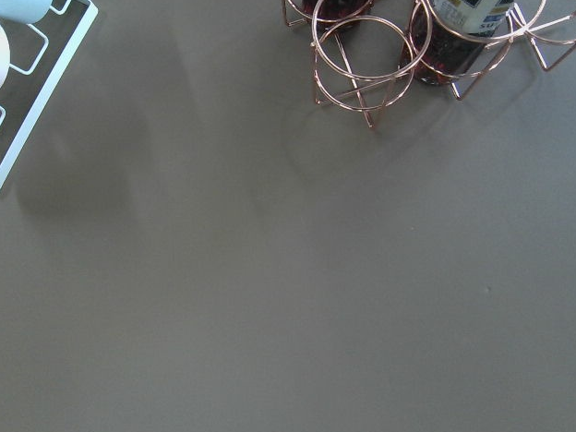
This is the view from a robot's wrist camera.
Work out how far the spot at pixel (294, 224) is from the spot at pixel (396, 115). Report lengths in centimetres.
Roughly 14.9cm.

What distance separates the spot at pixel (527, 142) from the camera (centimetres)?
Roughly 41.5cm.

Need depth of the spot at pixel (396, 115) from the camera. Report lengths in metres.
Roughly 0.428m.

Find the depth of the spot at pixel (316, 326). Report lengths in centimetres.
Roughly 40.6cm.

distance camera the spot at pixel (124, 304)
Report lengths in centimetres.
Roughly 42.2cm.

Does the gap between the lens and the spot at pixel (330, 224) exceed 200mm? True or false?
True.

